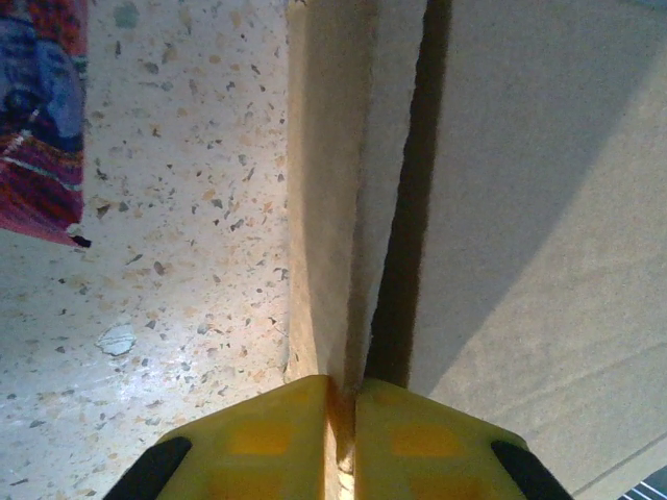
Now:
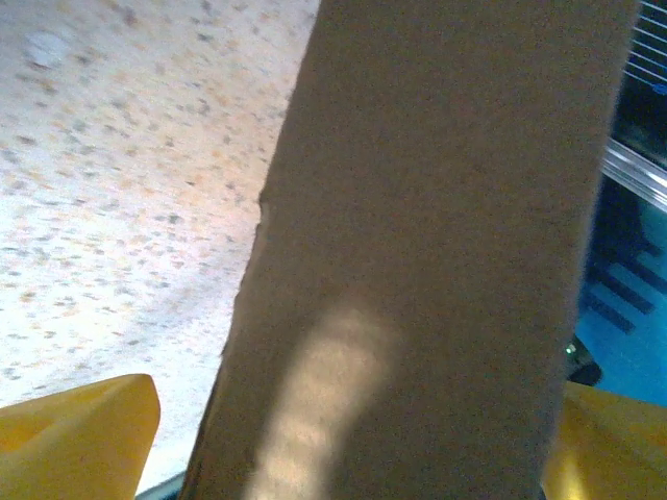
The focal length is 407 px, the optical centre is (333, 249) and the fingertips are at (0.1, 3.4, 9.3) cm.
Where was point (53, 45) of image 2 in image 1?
[121, 333]
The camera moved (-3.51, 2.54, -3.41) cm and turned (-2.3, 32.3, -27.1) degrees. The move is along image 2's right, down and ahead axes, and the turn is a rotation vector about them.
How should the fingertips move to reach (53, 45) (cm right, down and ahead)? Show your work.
In image 1: (121, 333)
Lens distortion: small
With the camera's turn undone = (121, 333) rotated by (2.3, -32.3, 27.1) degrees = (-386, 103)
Parallax in x = -386 − 53 = -439 px
Pixels from centre = -386 − 333 = -719 px
Depth = (focal length × move right − pixels from centre × move ahead) / parallax = (407 × (-3.51) − (-719) × (-3.41)) / (-439) = (-1428.57 − 2451.79) / (-439) = -3880.36 / (-439) = 8.8 cm
Right of the camera = (x − centre x) × depth / focal length = (53 − 333) × 8.8 / 407 = -6.1 cm
Down from the camera = (y − centre y) × depth / focal length = (45 − 249) × 8.8 / 407 = -4.4 cm
Offset = (right, down, depth) − fingertips = (-6.1, -4.4, 8.8) − (0.1, 3.4, 9.3) = (-6.2, -7.8, -0.5) cm
Is that point where the fingertips would close? no
